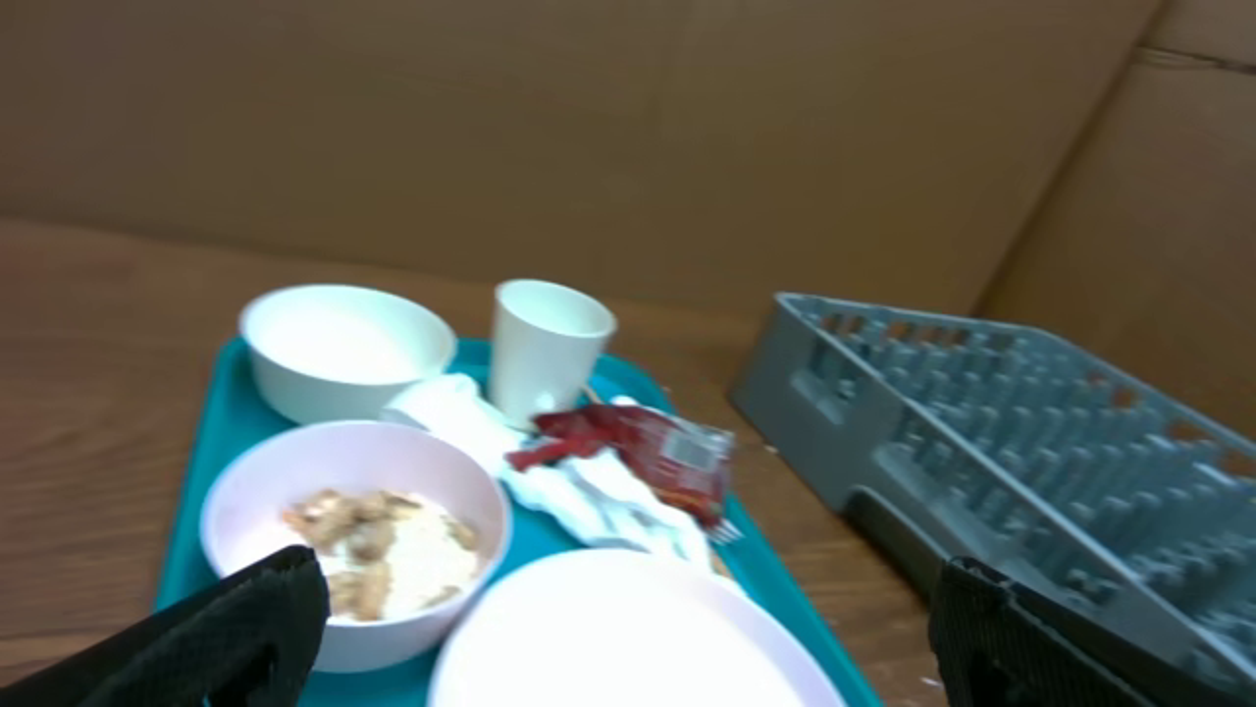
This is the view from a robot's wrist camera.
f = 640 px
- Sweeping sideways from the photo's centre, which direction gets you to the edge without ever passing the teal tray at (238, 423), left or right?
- right
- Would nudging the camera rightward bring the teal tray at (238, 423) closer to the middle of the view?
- no
